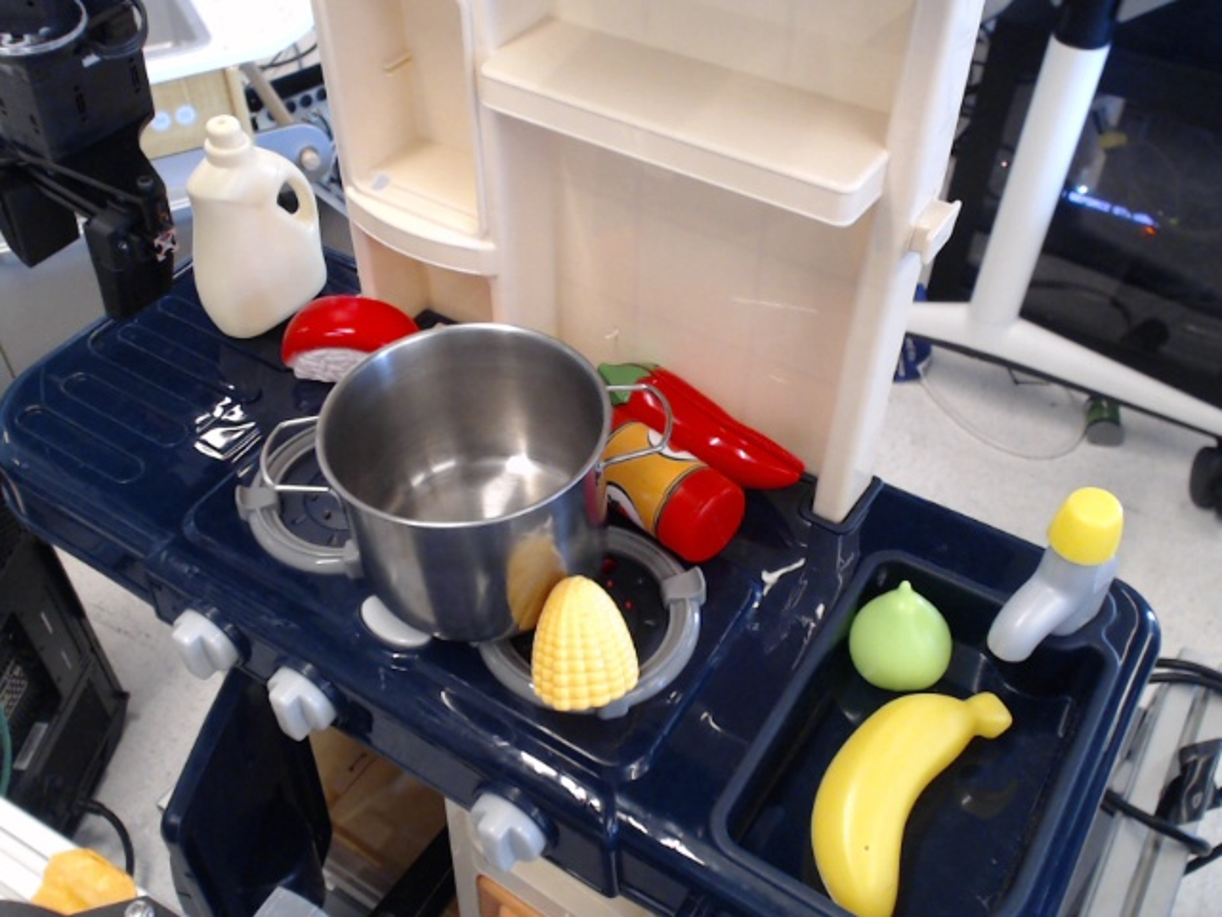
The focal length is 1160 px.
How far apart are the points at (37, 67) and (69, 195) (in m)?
0.056
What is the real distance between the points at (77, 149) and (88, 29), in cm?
4.2
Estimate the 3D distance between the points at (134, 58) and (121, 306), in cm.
9.0
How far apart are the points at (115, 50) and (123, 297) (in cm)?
8.7
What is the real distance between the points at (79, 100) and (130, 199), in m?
0.038
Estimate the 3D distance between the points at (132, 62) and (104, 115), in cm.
2.1
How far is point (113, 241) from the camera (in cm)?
41.0
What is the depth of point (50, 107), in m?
0.390
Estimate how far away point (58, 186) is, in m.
0.424
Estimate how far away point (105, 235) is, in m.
0.408
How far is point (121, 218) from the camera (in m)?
0.410
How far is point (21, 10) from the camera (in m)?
0.367
